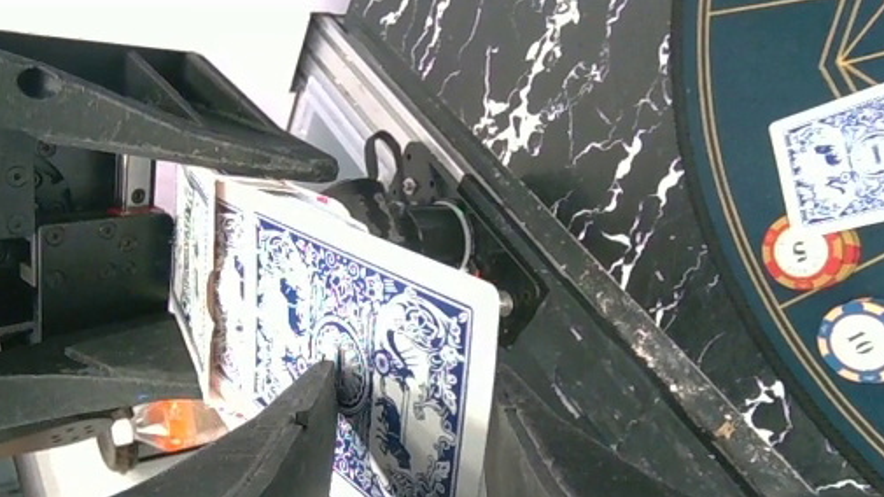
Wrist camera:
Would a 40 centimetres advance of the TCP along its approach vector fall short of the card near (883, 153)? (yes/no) no
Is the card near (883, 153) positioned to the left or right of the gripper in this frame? right
